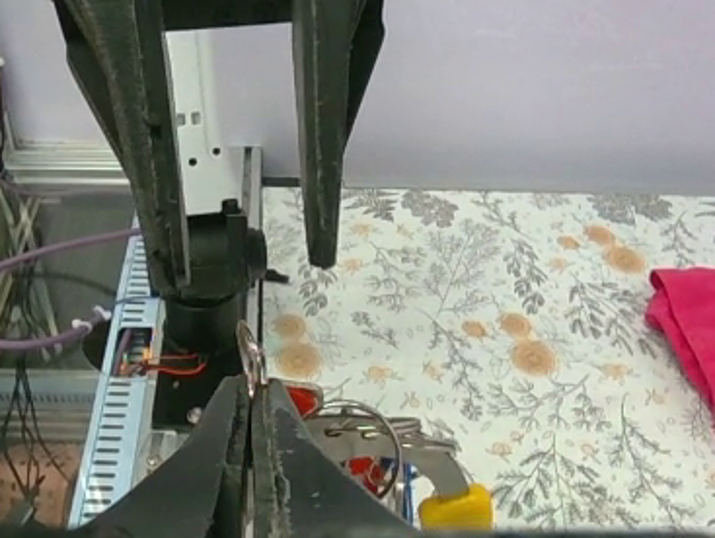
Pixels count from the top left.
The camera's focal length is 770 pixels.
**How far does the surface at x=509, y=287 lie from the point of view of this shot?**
74.2 cm

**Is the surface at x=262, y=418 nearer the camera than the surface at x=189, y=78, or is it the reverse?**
The surface at x=262, y=418

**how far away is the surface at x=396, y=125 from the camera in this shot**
87.0 cm

